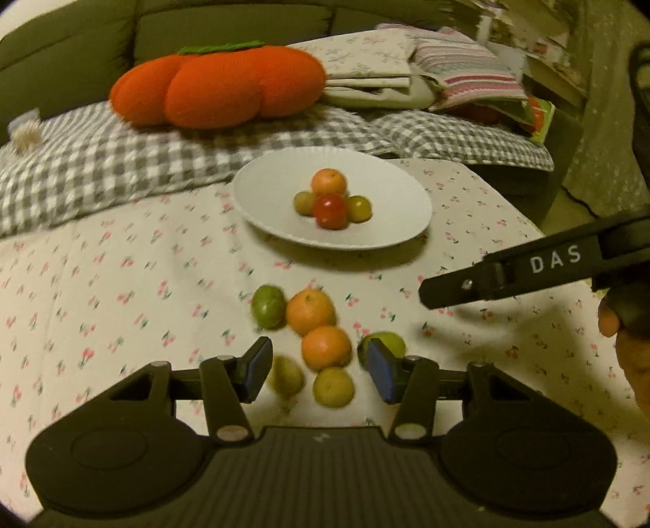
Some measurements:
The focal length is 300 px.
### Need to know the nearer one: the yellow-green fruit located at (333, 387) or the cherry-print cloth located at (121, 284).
The yellow-green fruit

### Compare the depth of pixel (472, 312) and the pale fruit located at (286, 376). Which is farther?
Pixel (472, 312)

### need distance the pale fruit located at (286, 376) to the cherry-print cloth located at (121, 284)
17.8 cm

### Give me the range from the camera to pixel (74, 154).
29.0 cm

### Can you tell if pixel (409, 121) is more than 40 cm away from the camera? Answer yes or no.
Yes

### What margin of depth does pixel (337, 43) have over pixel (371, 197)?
22.9 cm

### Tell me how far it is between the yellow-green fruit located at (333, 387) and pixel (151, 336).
14.3 cm

